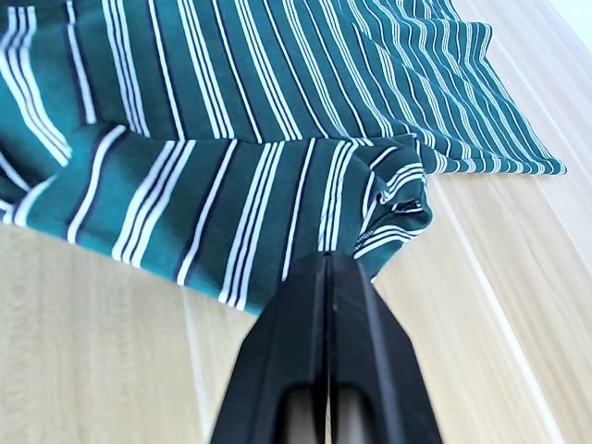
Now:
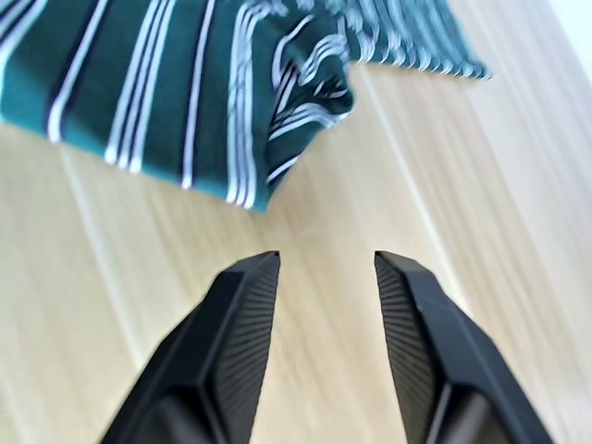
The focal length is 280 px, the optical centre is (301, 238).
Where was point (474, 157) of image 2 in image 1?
[558, 258]
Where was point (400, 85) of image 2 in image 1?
[472, 188]
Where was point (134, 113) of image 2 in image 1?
[244, 252]
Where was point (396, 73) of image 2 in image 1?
[467, 177]
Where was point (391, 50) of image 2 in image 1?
[463, 160]
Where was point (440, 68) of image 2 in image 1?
[511, 170]
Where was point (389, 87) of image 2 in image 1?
[461, 192]
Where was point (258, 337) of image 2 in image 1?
on the gripper
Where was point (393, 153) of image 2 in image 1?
[471, 260]
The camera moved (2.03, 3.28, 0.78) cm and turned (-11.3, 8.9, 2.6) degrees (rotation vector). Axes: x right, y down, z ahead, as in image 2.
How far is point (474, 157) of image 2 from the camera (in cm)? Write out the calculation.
In image 1: (558, 258)
Lens distortion: small
Corrected for the turn = (558, 258) rotated by (11.3, -8.9, -2.6) degrees = (489, 194)
Disparity in y = 194 - 157 = 37 px
Pixels from centre = 194 - 238 = -44 px
Depth = (focal length · move down - pixels from centre · move ahead) / disparity = (280 · 3.28 - (-44) · 0.78) / 37 = (918.4 - (-34.32)) / 37 = 952.72 / 37 = 25.7 cm
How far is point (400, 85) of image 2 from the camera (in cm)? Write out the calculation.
In image 1: (472, 188)
Lens distortion: small
Corrected for the turn = (472, 188) rotated by (11.3, -8.9, -2.6) degrees = (421, 128)
Disparity in y = 128 - 85 = 43 px
Pixels from centre = 128 - 238 = -110 px
Depth = (focal length · move down - pixels from centre · move ahead) / disparity = (280 · 3.28 - (-110) · 0.78) / 43 = (918.4 - (-85.8)) / 43 = 1004.2 / 43 = 23.4 cm
